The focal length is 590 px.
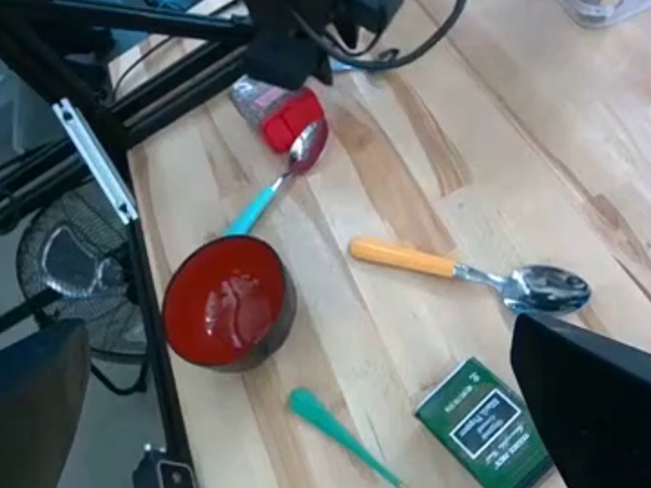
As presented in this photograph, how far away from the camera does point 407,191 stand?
53.2 cm

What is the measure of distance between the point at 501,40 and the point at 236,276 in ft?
1.086

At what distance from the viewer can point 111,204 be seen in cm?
70.6

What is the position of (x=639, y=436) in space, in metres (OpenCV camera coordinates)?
(0.041, 0.025, 0.082)

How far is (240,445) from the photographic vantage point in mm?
474

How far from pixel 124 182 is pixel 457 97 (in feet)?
1.254

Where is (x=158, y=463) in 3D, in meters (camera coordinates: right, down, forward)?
(-0.127, 0.167, 0.436)

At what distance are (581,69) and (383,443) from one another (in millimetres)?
353

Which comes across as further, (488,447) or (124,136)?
(124,136)

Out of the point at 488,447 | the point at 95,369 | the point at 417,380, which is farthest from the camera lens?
the point at 95,369

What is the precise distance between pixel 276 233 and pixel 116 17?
0.886ft

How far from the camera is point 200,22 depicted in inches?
24.19

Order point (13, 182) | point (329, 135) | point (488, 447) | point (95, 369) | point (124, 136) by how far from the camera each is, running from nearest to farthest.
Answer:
1. point (488, 447)
2. point (329, 135)
3. point (124, 136)
4. point (13, 182)
5. point (95, 369)

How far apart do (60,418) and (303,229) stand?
466 mm

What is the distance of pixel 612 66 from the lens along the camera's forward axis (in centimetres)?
51.9

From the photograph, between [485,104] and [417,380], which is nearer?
[417,380]

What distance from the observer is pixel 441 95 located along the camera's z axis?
569mm

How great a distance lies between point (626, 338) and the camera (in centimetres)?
41.6

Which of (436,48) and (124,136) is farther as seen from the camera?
(124,136)

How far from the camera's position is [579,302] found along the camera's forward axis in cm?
42.1

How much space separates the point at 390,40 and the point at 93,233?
0.866 meters

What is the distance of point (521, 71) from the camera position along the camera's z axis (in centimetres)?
54.9

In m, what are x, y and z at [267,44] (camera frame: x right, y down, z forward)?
(-0.050, -0.167, 0.494)
